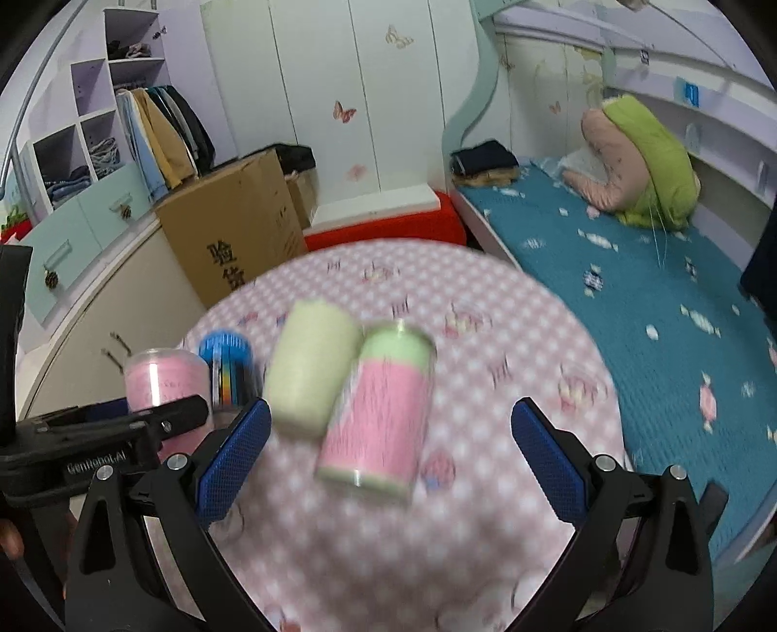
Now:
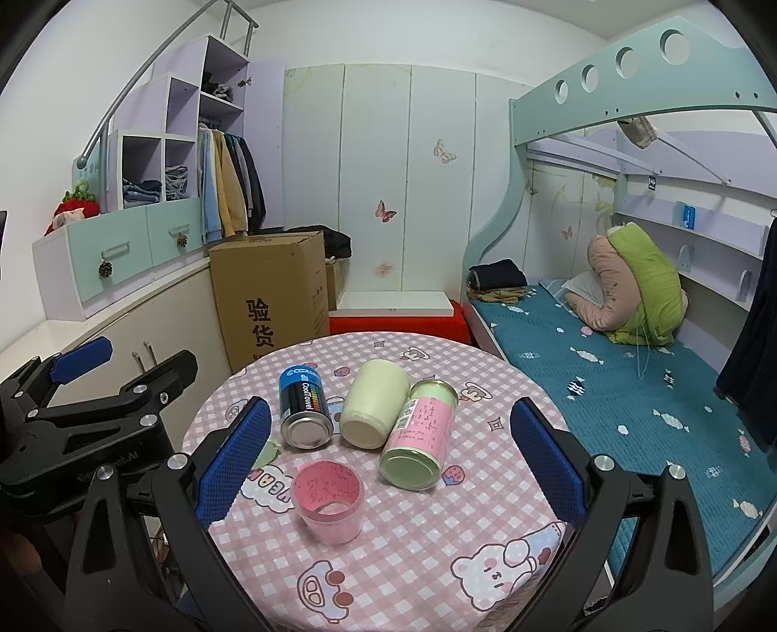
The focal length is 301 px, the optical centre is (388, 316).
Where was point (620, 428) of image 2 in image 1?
[649, 330]
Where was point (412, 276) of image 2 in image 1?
[388, 173]
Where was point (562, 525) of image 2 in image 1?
hidden
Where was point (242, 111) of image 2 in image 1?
[163, 60]
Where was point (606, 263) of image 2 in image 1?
[605, 137]
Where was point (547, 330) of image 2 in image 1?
[548, 214]
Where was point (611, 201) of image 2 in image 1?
[599, 74]
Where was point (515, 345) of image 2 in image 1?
[515, 234]
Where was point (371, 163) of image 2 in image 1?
[317, 65]
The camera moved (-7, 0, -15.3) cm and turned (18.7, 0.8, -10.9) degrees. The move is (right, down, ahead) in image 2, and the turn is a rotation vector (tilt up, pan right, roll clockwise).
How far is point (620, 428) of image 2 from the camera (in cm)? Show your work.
In image 1: (649, 330)
Lens distortion: too large to triangulate
Depth ≈ 65.5 cm
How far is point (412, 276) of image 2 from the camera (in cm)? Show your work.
In image 1: (388, 173)
Lens distortion: too large to triangulate
Depth ≈ 185.0 cm
